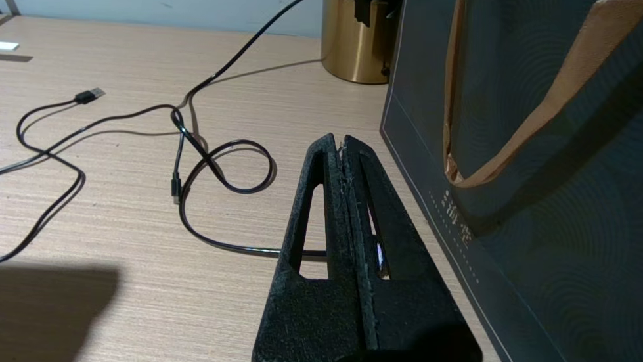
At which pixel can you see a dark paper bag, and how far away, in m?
[571,155], 0.211 m

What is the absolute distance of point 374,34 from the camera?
1.640ft

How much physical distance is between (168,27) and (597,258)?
61.8cm

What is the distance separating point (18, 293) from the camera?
31.0cm

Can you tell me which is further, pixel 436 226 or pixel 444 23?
pixel 436 226

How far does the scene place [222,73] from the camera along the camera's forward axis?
0.540 meters

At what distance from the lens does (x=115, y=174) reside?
403 millimetres

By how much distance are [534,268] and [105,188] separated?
1.175 feet

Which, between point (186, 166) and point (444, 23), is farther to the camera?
point (186, 166)

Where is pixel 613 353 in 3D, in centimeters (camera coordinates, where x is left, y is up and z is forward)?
(-13.8, -8.1, 20.8)

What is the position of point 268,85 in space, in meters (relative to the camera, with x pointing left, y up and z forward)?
(0.069, 0.121, 0.528)

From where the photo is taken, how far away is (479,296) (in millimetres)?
318

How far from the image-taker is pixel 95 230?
35.5cm

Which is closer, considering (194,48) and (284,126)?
(284,126)

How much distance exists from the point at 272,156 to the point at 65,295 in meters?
0.217

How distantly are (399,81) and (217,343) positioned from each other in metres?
0.265

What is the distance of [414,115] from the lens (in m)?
0.369

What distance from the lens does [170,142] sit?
44.1 cm
